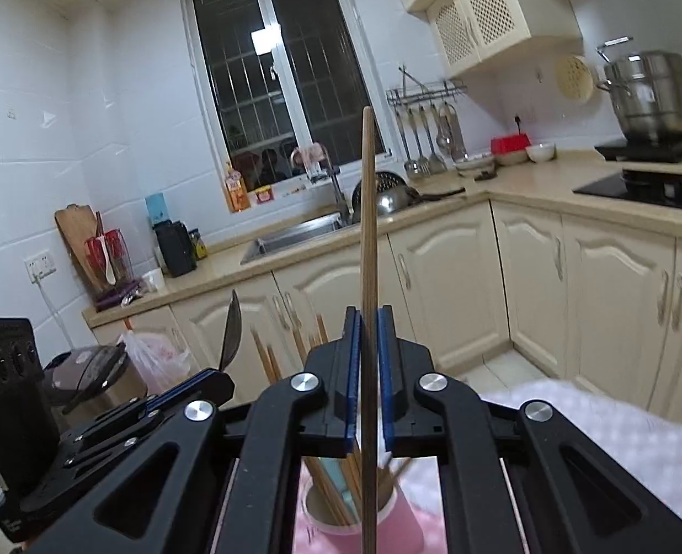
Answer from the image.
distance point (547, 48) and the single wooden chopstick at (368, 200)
1559 mm.
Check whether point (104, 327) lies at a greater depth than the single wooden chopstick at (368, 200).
Yes.
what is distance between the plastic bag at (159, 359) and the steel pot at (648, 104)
1739 mm.
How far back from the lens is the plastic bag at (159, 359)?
1112 mm.
